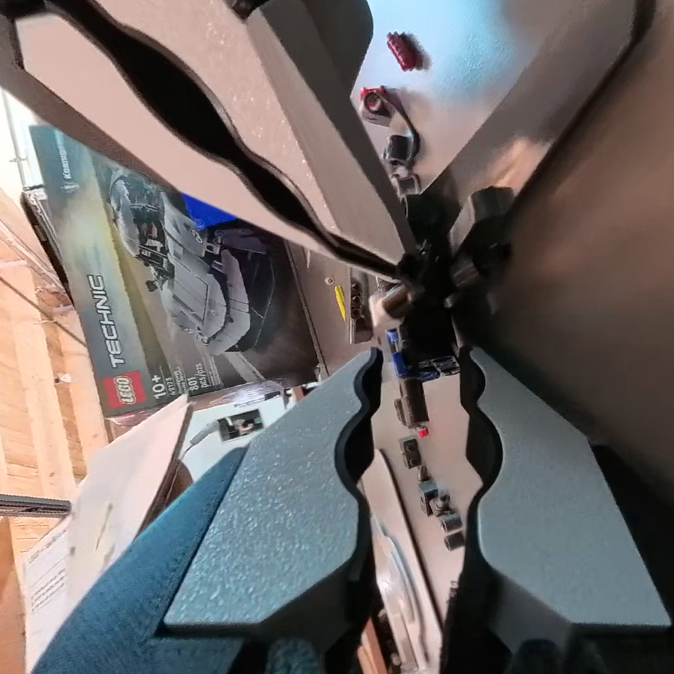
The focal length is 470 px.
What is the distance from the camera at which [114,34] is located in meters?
0.122

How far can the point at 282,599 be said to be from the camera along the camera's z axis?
63 millimetres

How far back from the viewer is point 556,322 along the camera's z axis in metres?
0.104

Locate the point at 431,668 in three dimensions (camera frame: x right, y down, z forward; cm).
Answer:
(8.0, 27.9, 34.8)

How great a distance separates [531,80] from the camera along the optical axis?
0.319 ft

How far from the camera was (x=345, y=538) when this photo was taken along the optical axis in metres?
0.071

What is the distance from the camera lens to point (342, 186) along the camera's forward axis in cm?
11.5

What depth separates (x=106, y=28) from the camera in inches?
4.78

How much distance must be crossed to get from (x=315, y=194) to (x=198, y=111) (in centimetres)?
3.8

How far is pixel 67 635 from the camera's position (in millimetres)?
64

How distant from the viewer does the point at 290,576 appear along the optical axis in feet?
0.218

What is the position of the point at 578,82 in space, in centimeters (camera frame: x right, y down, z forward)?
(4.4, -4.5, 8.4)

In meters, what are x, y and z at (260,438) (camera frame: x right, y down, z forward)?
(-0.015, 0.022, 0.098)
